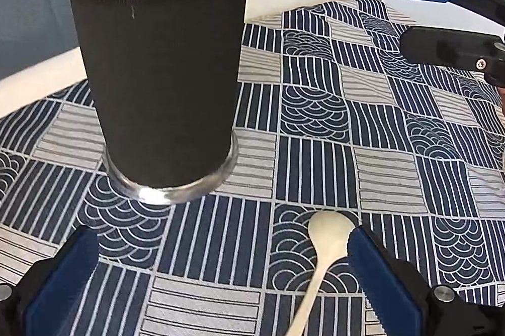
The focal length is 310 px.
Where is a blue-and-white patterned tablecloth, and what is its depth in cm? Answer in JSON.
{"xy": [323, 126], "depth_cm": 29.9}
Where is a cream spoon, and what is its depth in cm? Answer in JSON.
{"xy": [305, 309], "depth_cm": 17.6}
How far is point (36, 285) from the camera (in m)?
0.067
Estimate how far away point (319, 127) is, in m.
0.297
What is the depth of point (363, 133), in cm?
29.2
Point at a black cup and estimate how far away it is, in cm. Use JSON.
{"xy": [162, 86], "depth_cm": 16.1}
